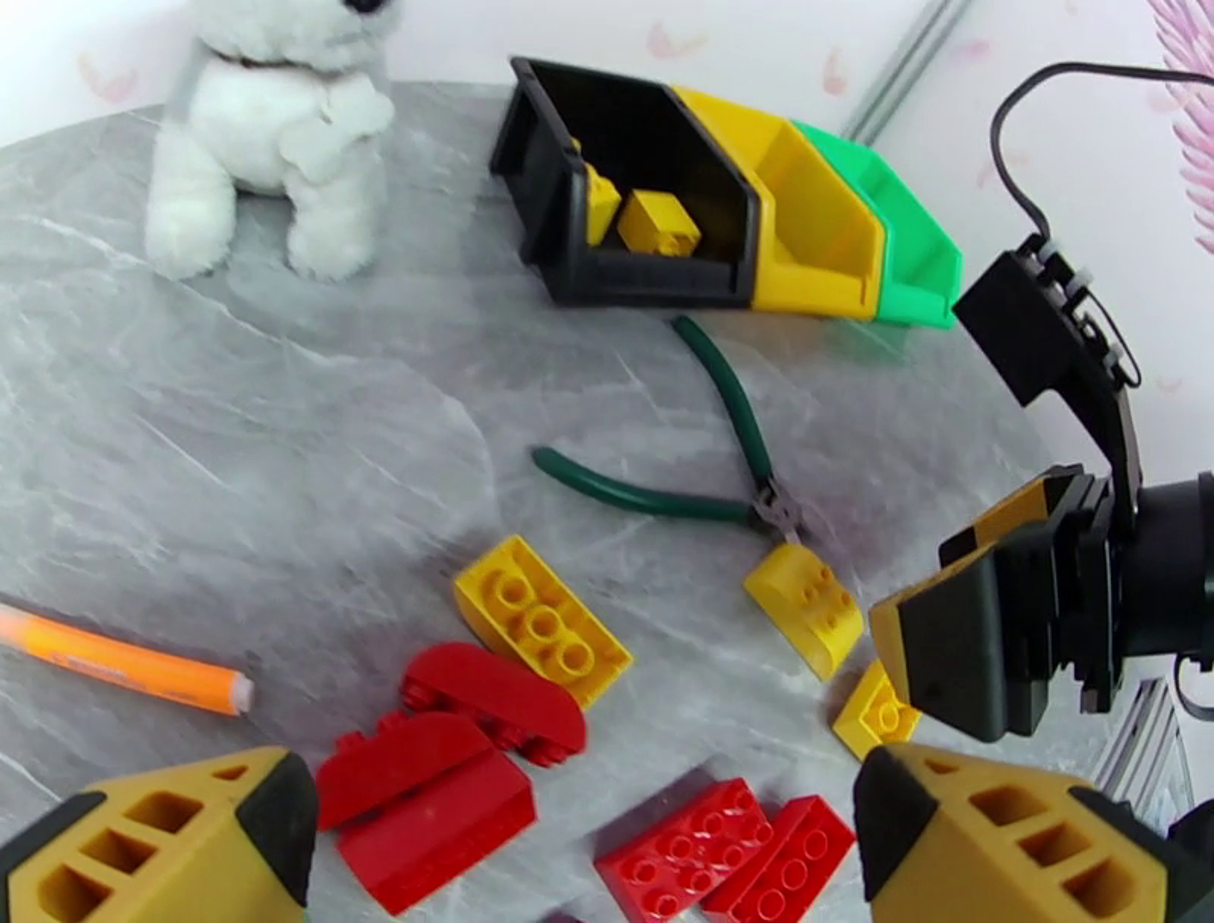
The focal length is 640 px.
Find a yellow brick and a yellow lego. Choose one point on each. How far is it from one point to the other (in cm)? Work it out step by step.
Yellow brick: at (654, 222), depth ≈ 35.4 cm
Yellow lego: at (516, 603), depth ≈ 23.0 cm
Difference across the image ≈ 20.6 cm
Depth difference = 35.4 - 23.0 = 12.4 cm
Straight-line distance = sqrt(difference across the image^2 + depth difference^2) = sqrt(20.6^2 + 12.4^2) = 24.0 cm
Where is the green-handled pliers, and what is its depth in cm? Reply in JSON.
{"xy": [773, 510], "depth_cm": 30.3}
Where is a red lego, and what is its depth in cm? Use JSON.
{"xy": [654, 876], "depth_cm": 18.6}
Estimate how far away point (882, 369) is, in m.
0.43
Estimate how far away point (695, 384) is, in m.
0.34
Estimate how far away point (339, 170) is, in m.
0.25
